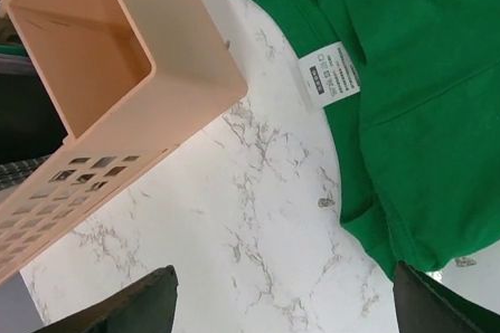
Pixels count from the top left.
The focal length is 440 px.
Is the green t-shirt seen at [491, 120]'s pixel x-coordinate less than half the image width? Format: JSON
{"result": "no"}

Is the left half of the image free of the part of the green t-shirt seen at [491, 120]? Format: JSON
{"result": "yes"}

